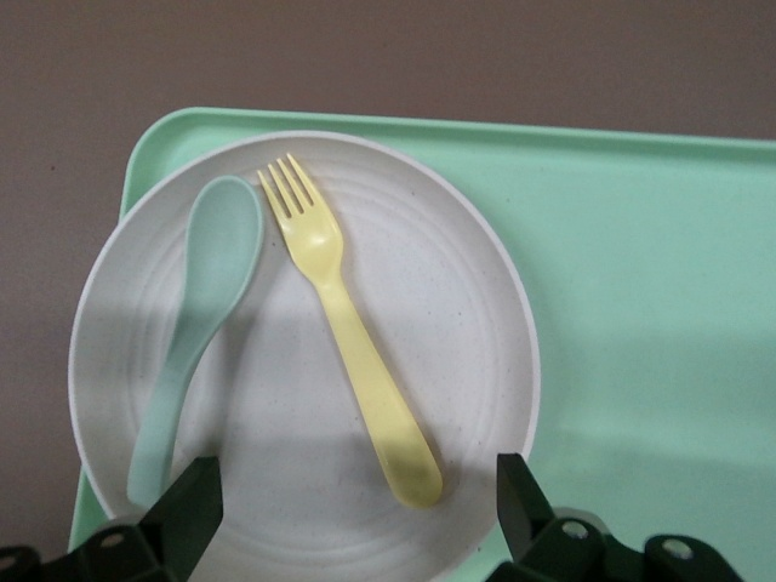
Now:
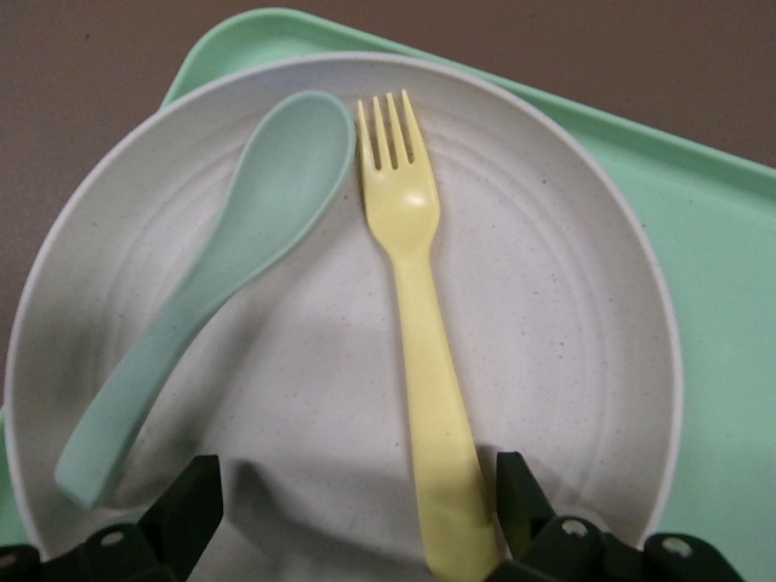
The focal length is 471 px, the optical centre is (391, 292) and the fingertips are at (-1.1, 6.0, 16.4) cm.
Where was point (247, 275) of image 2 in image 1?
[214, 328]
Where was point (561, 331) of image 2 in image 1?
[457, 304]
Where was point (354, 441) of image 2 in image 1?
[325, 424]
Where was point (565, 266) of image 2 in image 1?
[447, 253]
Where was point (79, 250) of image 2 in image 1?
[96, 340]
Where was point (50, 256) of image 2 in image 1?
[78, 351]
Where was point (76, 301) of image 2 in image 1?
[106, 375]
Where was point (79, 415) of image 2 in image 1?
[130, 455]
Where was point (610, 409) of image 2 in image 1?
[501, 355]
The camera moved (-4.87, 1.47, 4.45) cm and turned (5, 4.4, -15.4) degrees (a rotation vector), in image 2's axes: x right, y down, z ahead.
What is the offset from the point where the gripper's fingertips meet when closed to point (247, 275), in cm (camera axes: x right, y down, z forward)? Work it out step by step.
Same point in image 1: (214, 328)
Lens distortion: small
Corrected for the turn = (214, 328) rotated by (-5, -4.4, 15.4) degrees = (162, 316)
Shift in x = 162 - 247 = -85 px
Pixels from centre = 162 - 391 = -229 px
Depth = (focal length × move right - pixels from centre × move ahead) / shift = (471 × (-4.87) - (-229) × 4.45) / (-85) = (-2293.77 - (-1019.05)) / (-85) = -1274.72 / (-85) = 15.0 cm
Right of the camera = (x - centre x) × depth / focal length = (247 - 391) × 15.0 / 471 = -4.6 cm
Down from the camera = (y - centre y) × depth / focal length = (275 - 292) × 15.0 / 471 = -0.5 cm
Offset = (right, down, depth) - fingertips = (-4.6, -0.5, 15.0) - (-1.1, 6.0, 16.4) = (-3.5, -6.5, -1.4) cm
Between the fingers? no
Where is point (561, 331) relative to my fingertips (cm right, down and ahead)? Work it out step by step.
Same point in image 1: (457, 304)
Lens distortion: small
Corrected for the turn = (457, 304) rotated by (-5, -4.4, 15.4) degrees = (410, 357)
Shift in x = 410 - 561 = -151 px
Pixels from centre = 410 - 391 = 19 px
Depth = (focal length × move right - pixels from centre × move ahead) / shift = (471 × (-4.87) - 19 × 4.45) / (-151) = (-2293.77 - 84.55) / (-151) = -2378.32 / (-151) = 15.8 cm
Right of the camera = (x - centre x) × depth / focal length = (561 - 391) × 15.8 / 471 = 5.7 cm
Down from the camera = (y - centre y) × depth / focal length = (331 - 292) × 15.8 / 471 = 1.3 cm
Offset = (right, down, depth) - fingertips = (5.7, 1.3, 15.8) - (-1.1, 6.0, 16.4) = (6.8, -4.7, -0.6) cm
Between the fingers? no
